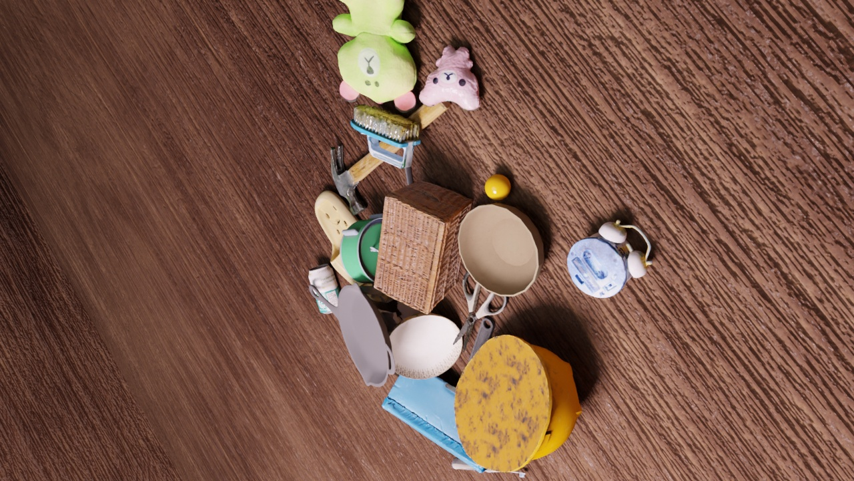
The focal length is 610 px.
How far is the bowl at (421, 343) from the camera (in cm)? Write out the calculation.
Edges: (391, 346), (463, 346)
True span parallel to the image plane: about 13.5 cm
Span in pixels = 463 - 391 = 72 px
Depth = focal length * true span / span in pixels = 610 * 13.5 / 72 = 114.4 cm
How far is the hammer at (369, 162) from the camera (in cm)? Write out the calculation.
Edges: (443, 103), (352, 213)
True span parallel to the image plane: about 25.6 cm
Span in pixels = sqrt((443 - 352)^2 + (213 - 103)^2) = 143 px
Depth = focal length * true span / span in pixels = 610 * 25.6 / 143 = 109.2 cm
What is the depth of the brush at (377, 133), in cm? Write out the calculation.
Edges: (353, 114), (420, 142)
True span parallel to the image plane: about 12.3 cm
Span in pixels = sqrt((420 - 353)^2 + (142 - 114)^2) = 73 px
Depth = focal length * true span / span in pixels = 610 * 12.3 / 73 = 102.8 cm
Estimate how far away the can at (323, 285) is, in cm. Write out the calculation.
Edges: (315, 267), (330, 313)
True span parallel to the image plane: about 10.7 cm
Span in pixels = sqrt((330 - 315)^2 + (313 - 267)^2) = 48 px
Depth = focal length * true span / span in pixels = 610 * 10.7 / 48 = 136.0 cm
